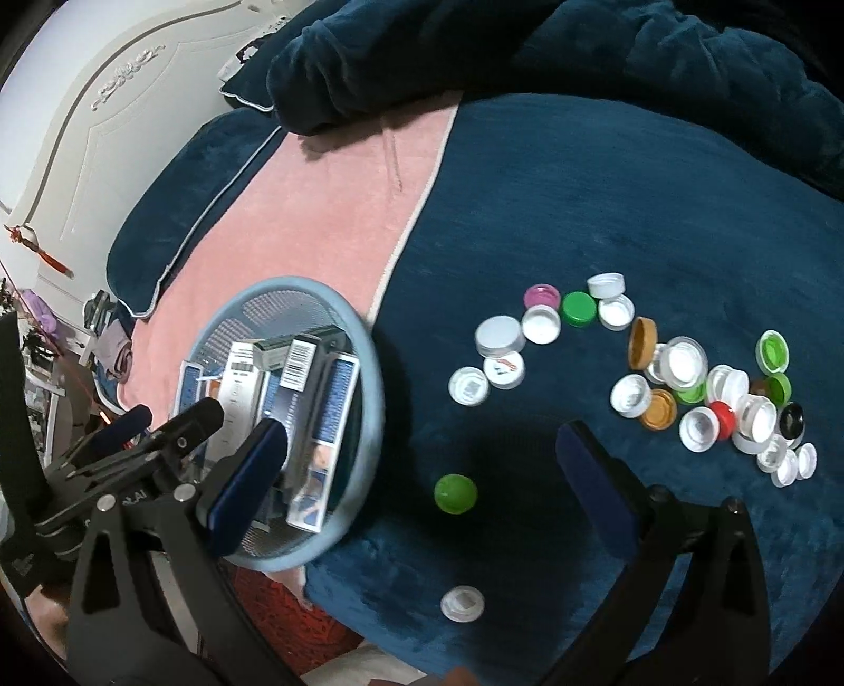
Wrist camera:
Question: Does the part of the basket at (283, 306) lie within pixel columns width / 2 to width?
Answer: no

Question: Sliding the basket at (283, 306) straight sideways out of the frame, which way is the longer trip, left or right?
Answer: right

